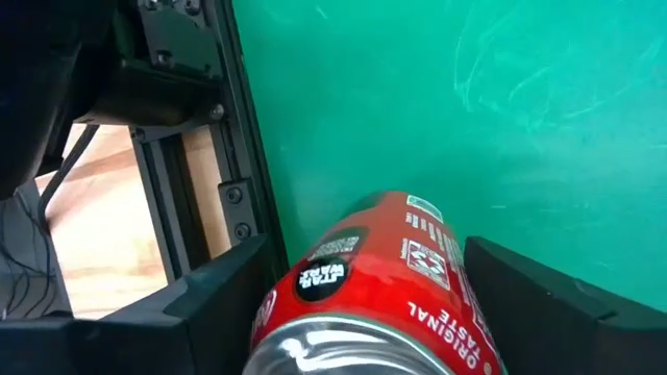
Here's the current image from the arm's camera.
To approach the black rail at (x=245, y=178) from its side facing toward the gripper, should you come in from the left or right, in the camera's view? right
If the red can at (x=380, y=286) were exchanged with the black rail at (x=245, y=178), would the red can at (x=380, y=286) have to travel leftward in the camera's view? yes
If this image loads line by line from the bottom up, which of the black rail at (x=245, y=178) or the red can at (x=380, y=286) appears on screen first? the red can
Assuming they are the same real size, which would fill less of this camera's frame, the red can at (x=380, y=286) or the black rail at (x=245, y=178)? the black rail
If objects were handed over in order from the top of the image to the bottom, which of the black rail at (x=245, y=178) or the red can at (x=380, y=286) would be handed over first? the black rail
